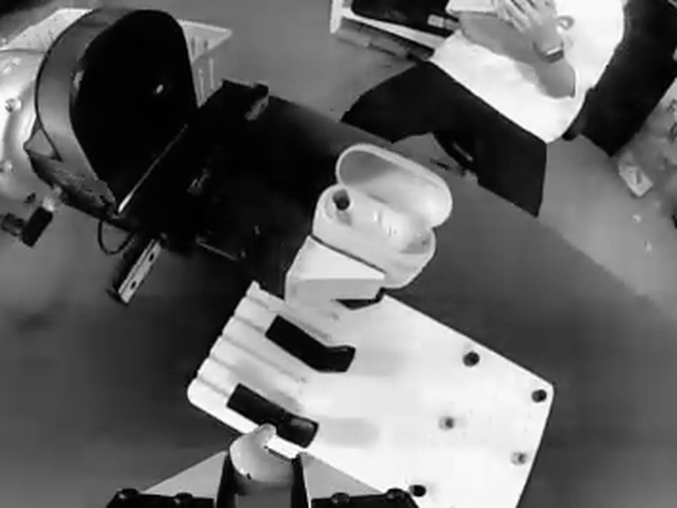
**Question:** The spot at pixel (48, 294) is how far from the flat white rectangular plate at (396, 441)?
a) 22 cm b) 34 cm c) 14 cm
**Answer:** b)

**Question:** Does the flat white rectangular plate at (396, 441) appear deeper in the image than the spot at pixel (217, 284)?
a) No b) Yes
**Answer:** a)

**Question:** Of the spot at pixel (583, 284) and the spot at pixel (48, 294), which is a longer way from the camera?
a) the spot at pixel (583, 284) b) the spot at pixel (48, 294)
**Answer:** a)

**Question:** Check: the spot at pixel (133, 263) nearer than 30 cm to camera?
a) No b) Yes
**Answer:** b)

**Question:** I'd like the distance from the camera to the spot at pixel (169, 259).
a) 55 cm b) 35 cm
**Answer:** b)

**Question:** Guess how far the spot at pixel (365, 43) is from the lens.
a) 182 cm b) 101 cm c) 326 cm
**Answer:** a)

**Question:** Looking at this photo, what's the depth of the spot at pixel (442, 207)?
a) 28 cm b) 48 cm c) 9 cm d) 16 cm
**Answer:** d)

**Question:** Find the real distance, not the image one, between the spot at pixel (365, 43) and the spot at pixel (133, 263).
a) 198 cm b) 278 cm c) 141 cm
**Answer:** a)

